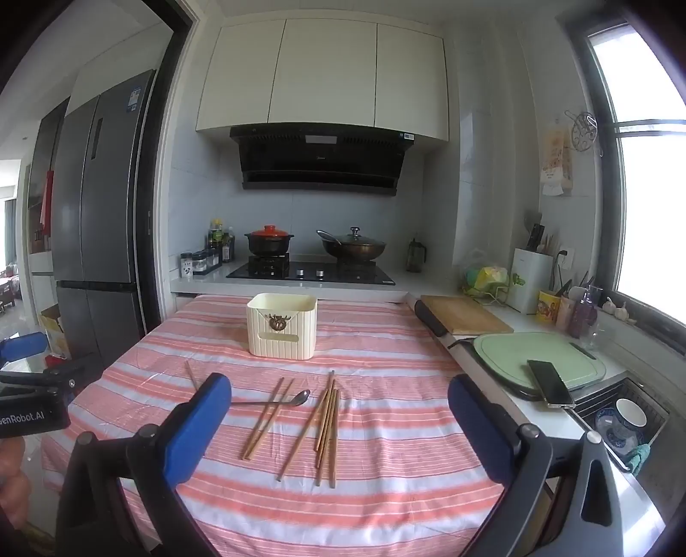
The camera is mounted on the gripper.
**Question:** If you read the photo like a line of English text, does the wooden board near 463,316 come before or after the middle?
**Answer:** after

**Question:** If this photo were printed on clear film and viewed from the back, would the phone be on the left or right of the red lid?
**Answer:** left

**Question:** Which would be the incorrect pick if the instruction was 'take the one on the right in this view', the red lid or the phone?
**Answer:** the red lid

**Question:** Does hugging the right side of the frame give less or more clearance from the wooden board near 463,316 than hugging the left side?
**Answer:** less

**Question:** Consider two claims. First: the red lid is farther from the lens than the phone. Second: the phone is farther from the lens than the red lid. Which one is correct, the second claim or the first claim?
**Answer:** the first claim

